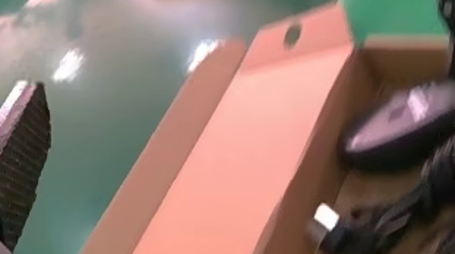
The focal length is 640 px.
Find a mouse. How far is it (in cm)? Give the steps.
Position in the image: (400, 123)
Edge pixels: (384, 100), (426, 153)
Apparent size = sqrt((426 - 384)**2 + (153 - 100)**2) = 68 px
Physical size ~ 5.2 cm
Depth = focal length * physical size / apparent size = 640 * 5.2 / 68 = 48.9 cm
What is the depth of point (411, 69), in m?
0.521
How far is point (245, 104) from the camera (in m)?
0.603
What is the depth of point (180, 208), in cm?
56.0
